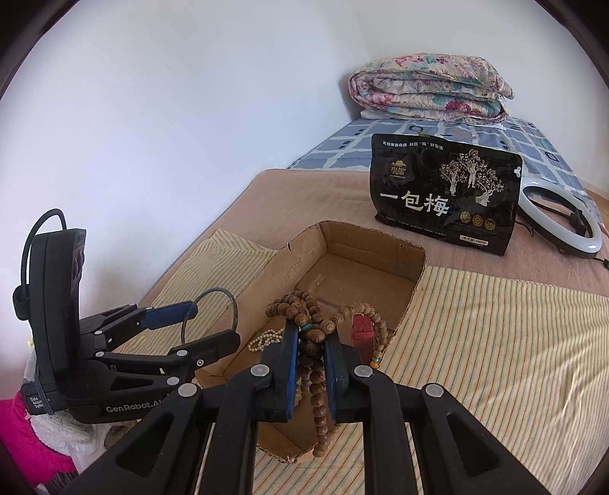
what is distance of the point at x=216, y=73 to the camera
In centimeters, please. approx. 43.0 centimeters
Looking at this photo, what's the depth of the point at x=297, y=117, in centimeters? approx. 71.4 centimeters
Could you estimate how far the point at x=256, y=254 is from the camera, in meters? approx. 0.416 meters
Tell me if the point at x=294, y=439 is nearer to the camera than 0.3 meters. yes
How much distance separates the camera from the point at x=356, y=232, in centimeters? approx. 30.3 centimeters
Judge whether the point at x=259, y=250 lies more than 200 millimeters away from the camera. yes
